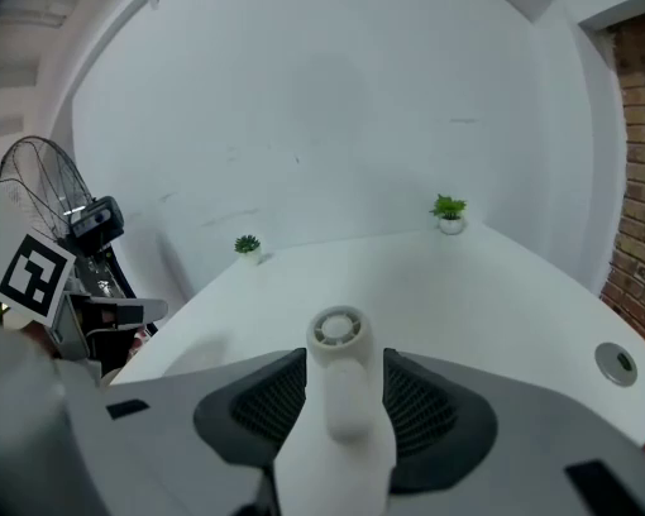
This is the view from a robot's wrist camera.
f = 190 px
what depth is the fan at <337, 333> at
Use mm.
Approximately 185 millimeters.
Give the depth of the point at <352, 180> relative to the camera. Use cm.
It's roughly 48.9 centimeters from the lens.
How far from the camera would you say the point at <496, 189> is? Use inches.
15.7 inches.
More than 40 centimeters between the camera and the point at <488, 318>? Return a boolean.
False
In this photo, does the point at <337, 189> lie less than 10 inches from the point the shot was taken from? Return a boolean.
False
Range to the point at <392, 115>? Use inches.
15.7 inches from the camera.
